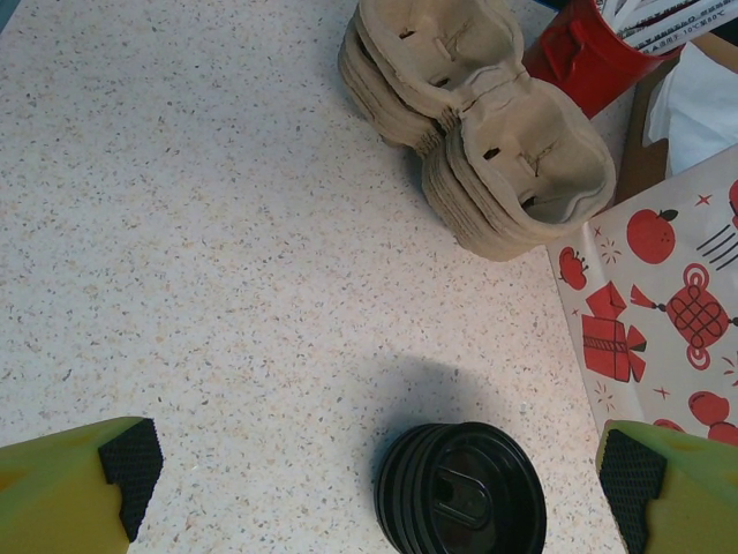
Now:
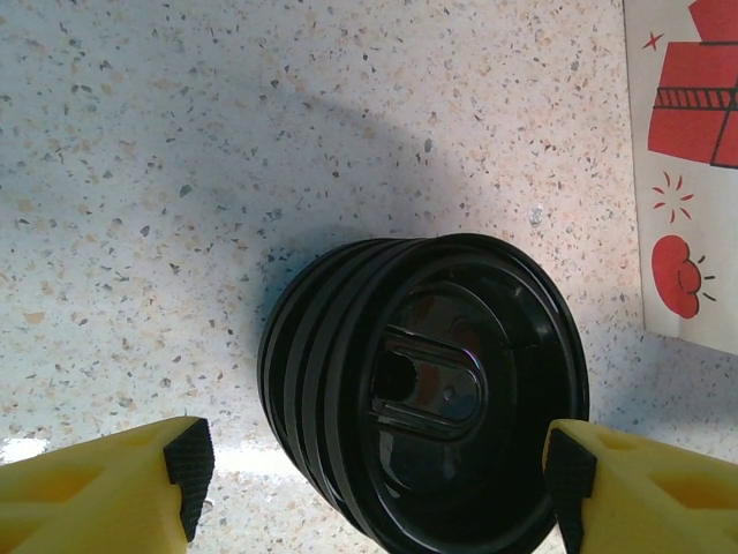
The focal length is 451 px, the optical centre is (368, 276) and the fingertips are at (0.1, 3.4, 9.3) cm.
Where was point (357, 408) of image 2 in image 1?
[427, 501]
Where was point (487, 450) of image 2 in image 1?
[495, 539]
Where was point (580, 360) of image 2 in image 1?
[540, 494]
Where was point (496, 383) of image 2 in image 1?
[497, 501]
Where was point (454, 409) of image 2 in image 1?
[474, 511]
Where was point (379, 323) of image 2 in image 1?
[434, 464]
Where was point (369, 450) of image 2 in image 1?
[435, 524]
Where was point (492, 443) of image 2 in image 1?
[498, 535]
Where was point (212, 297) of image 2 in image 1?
[349, 454]
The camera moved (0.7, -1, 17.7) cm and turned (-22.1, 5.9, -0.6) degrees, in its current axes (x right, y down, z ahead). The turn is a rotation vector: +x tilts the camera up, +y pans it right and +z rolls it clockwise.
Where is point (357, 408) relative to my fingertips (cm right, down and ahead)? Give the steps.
Match in image 1: (427, 501)
Lens distortion: small
With the camera's turn undone = (427, 501) rotated by (22.1, -5.9, 0.6) degrees = (375, 310)
Disparity in y = 310 - 408 = -98 px
Pixels from centre = 310 - 276 = 34 px
Depth = (focal length · move down - pixels from centre · move ahead) / disparity = (451 · (-1) - 34 · 17.7) / (-98) = (-451 - 601.8) / (-98) = -1052.8 / (-98) = 10.7 cm
Right of the camera = (x - centre x) · depth / focal length = (357 - 368) · 10.7 / 451 = -0.3 cm
Down from the camera = (y - centre y) · depth / focal length = (408 - 276) · 10.7 / 451 = 3.1 cm
From the fingertips = (right, down, depth) - fingertips = (-0.3, 3.1, 10.7) - (0.1, 3.4, 9.3) = (-0.4, -0.3, 1.4) cm
Between the fingers? maybe
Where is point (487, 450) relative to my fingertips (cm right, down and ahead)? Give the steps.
Match in image 1: (495, 539)
Lens distortion: small
With the camera's turn undone = (495, 539) rotated by (22.1, -5.9, 0.6) degrees = (431, 338)
Disparity in y = 338 - 450 = -112 px
Pixels from centre = 338 - 276 = 62 px
Depth = (focal length · move down - pixels from centre · move ahead) / disparity = (451 · (-1) - 62 · 17.7) / (-112) = (-451 - 1097.4) / (-112) = -1548.4 / (-112) = 13.8 cm
Right of the camera = (x - centre x) · depth / focal length = (487 - 368) · 13.8 / 451 = 3.6 cm
Down from the camera = (y - centre y) · depth / focal length = (450 - 276) · 13.8 / 451 = 5.3 cm
From the fingertips = (right, down, depth) - fingertips = (3.6, 5.3, 13.8) - (0.1, 3.4, 9.3) = (3.5, 1.9, 4.5) cm
Between the fingers? no
